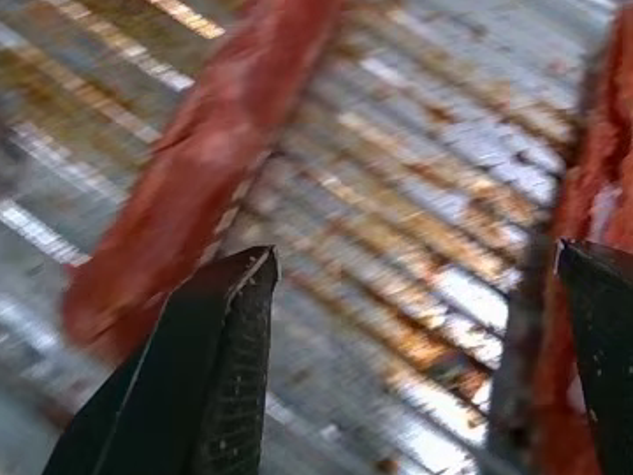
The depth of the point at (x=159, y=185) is 13 cm.
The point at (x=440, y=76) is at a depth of 16 cm.
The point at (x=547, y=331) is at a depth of 13 cm.
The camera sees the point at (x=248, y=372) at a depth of 9 cm.
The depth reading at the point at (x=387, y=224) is 15 cm.
